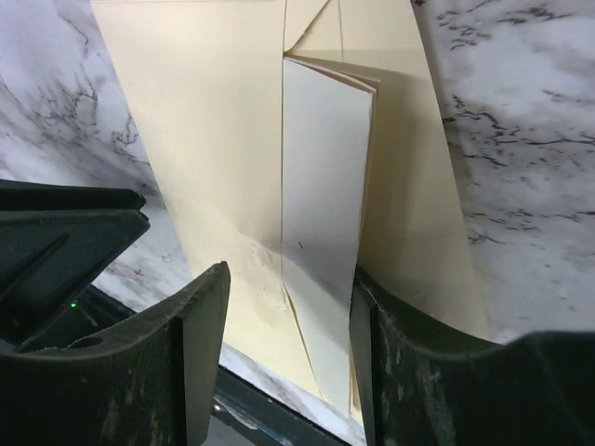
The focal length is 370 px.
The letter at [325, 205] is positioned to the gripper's right.
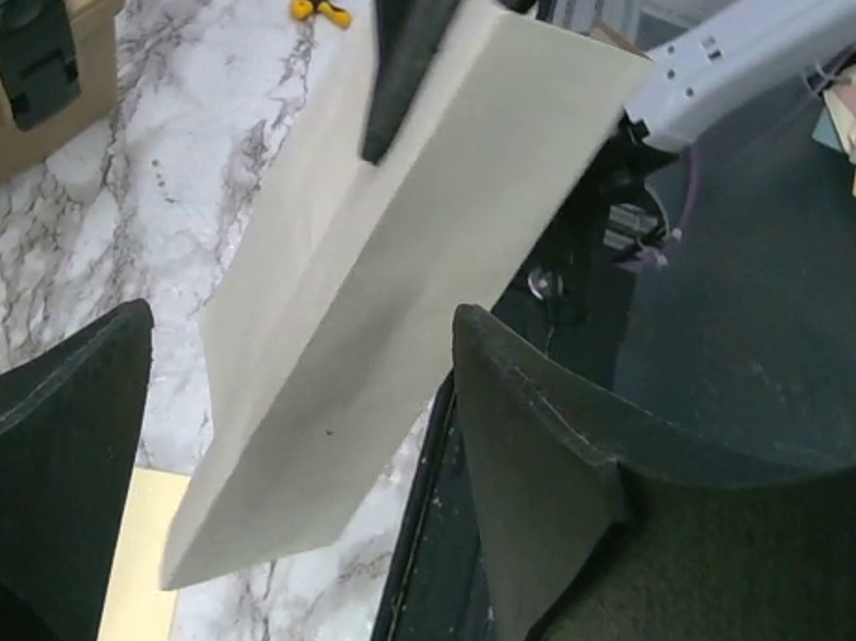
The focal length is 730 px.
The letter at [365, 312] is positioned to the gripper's right.
